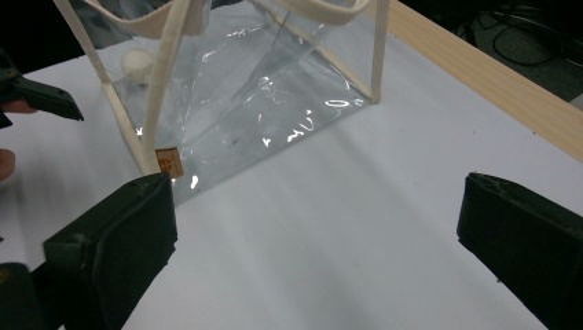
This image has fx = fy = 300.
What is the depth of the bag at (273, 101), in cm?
33.9
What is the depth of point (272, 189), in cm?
27.4
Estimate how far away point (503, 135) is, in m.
0.296
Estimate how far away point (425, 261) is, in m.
0.232
